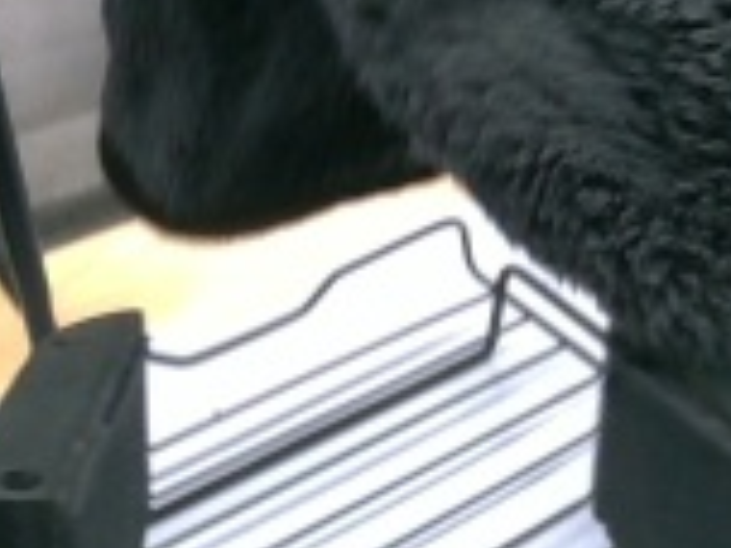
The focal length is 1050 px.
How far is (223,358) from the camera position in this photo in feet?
1.321

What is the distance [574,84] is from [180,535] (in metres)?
0.263

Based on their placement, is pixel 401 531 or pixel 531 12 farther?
pixel 401 531

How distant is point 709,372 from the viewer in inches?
3.57

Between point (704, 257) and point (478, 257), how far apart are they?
364 mm

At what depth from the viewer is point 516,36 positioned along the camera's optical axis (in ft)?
0.352

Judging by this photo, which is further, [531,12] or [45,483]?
[531,12]

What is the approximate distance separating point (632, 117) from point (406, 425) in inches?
11.19

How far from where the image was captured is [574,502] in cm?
35.6

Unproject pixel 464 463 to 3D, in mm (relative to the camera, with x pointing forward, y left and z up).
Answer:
(368, -34, -67)

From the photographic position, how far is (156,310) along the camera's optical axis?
0.441m

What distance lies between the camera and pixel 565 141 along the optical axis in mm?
106

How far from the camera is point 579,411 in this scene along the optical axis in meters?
0.392

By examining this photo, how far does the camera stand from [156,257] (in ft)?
1.552

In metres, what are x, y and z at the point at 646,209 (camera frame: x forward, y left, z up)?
(0.102, -0.026, 0.006)

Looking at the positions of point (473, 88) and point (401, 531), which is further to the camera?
point (401, 531)

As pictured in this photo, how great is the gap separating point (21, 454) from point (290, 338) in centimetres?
33.7

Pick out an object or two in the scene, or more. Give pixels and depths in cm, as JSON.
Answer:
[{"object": "towel", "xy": [694, 2], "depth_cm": 10.1}]
